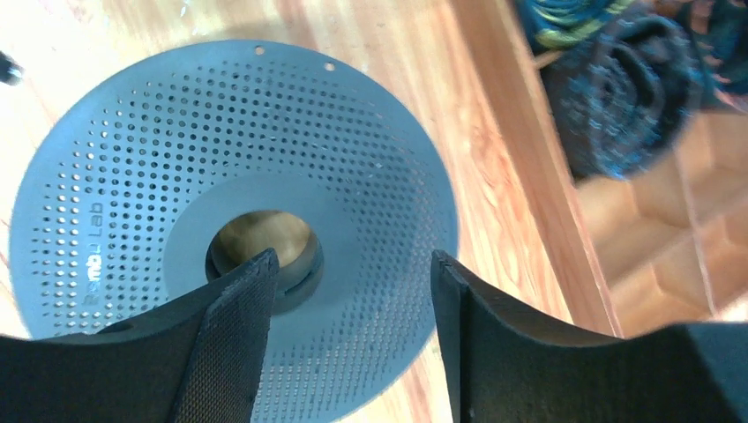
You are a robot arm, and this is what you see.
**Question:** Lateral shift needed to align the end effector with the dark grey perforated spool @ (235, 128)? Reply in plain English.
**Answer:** Around 2.1 inches left.

